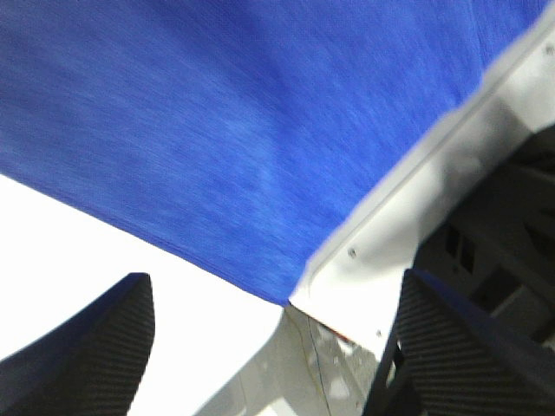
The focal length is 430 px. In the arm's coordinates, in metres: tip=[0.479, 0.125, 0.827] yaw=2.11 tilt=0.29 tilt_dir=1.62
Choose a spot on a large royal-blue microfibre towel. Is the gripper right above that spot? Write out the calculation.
Large royal-blue microfibre towel: at (217, 131)
Where the gripper would land: (222, 166)
Offset right in the picture ~ -0.002 m
Offset up in the picture ~ 0.016 m
Picture right, in the arm's axes = (cos(yaw), sin(yaw)) = (cos(2.11), sin(2.11)) = (-0.513, 0.858)
Picture up, in the arm's axes = (-sin(yaw), cos(yaw)) = (-0.858, -0.513)
Move = offset right * picture right + offset up * picture up = -0.002 * (-0.513, 0.858) + 0.016 * (-0.858, -0.513) = (-0.013, -0.010) m
Goal = tip + move = (0.479, 0.125) + (-0.013, -0.010) = (0.466, 0.115) m
Distance to move = sqrt((-0.013)**2 + (-0.010)**2) = 0.016 m
Lined up (within 0.02 m)? 0.016 < 0.02, so yes
